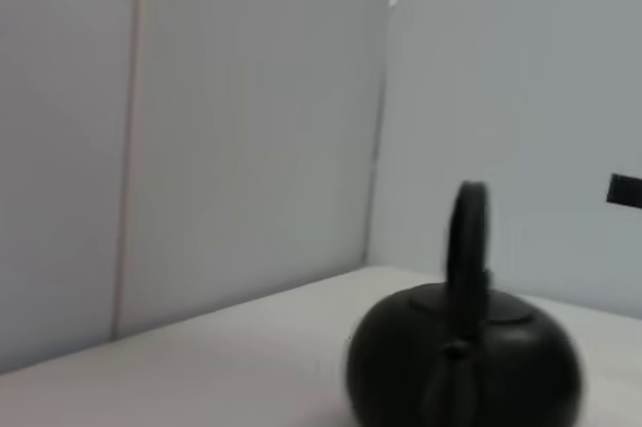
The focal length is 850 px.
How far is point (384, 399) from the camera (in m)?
0.444
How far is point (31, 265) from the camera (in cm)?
56.4
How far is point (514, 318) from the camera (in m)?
0.442
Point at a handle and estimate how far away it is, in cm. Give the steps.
Pixel: (469, 236)
Endpoints: (447, 258), (484, 258)
Apparent size = 484 - 447 = 37 px
Real size ≈ 1.9 cm
Depth = focal length × real size / apparent size = 850 × 1.9 / 37 = 43.6 cm
